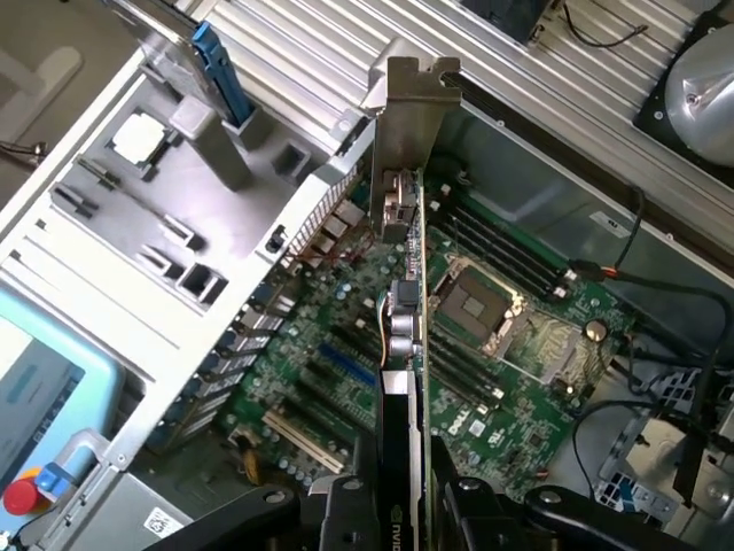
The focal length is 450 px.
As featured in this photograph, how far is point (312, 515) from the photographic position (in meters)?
0.10

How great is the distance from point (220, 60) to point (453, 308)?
297 millimetres

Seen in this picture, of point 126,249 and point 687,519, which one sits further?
point 126,249

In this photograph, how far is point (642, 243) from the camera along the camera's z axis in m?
0.32

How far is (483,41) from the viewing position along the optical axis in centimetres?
50.1

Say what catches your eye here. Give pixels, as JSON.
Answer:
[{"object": "gpu", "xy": [403, 344]}]

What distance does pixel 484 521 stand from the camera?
0.08 m

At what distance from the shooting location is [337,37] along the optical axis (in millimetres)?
501

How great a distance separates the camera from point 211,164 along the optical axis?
15.63 inches

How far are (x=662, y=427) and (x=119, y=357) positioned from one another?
0.50 m

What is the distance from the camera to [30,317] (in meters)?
0.42

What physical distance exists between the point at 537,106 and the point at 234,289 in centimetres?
39.4

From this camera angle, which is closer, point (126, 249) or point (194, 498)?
point (194, 498)

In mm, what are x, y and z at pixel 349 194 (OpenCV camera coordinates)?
(-16, -84, 441)

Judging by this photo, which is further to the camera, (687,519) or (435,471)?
(687,519)

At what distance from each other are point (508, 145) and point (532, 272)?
0.17 metres

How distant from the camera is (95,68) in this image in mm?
1390

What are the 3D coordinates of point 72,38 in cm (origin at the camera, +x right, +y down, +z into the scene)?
(-92.3, -76.2, 140.5)
